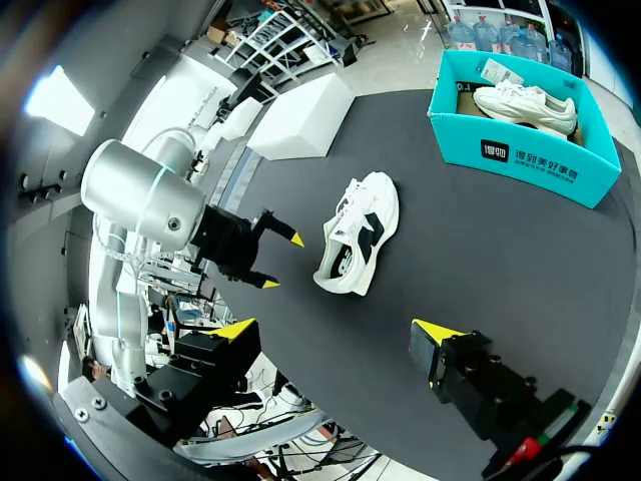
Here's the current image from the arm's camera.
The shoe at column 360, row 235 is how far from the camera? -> Roughly 40.2 centimetres.
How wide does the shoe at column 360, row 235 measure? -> Maybe 12.7 centimetres.
